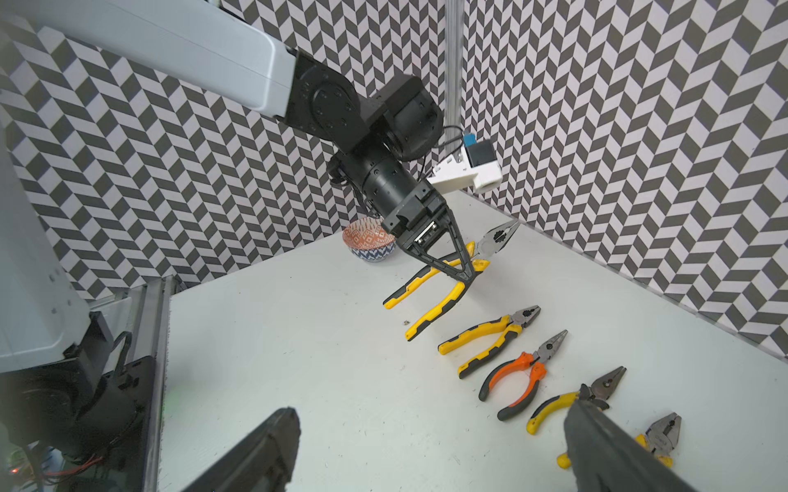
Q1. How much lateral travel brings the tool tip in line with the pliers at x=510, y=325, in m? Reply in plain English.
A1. Should be 0.143 metres right.

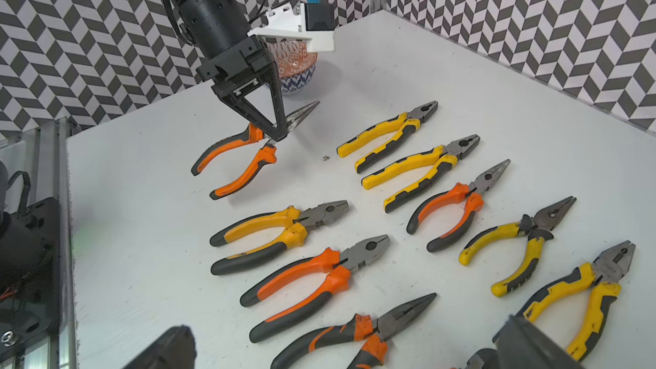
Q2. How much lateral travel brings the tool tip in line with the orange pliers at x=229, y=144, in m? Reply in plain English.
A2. Should be 0.117 metres left.

